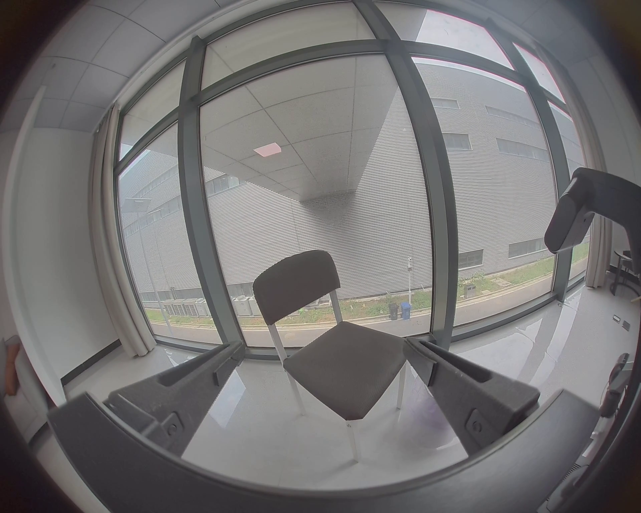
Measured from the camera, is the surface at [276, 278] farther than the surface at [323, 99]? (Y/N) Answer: N
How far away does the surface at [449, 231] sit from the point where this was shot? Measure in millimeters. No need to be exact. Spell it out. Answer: seven hundred forty-two millimetres
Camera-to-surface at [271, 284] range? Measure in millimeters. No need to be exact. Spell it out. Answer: five hundred ninety-nine millimetres
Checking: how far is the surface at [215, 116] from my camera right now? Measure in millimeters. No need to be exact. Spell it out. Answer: eight hundred ninety-four millimetres
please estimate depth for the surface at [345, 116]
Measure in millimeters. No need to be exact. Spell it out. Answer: seven hundred ninety-four millimetres
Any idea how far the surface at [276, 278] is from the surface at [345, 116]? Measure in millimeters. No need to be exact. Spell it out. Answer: nine hundred thirty-three millimetres
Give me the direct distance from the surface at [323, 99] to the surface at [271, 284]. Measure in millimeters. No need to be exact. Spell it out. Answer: one thousand sixty-four millimetres
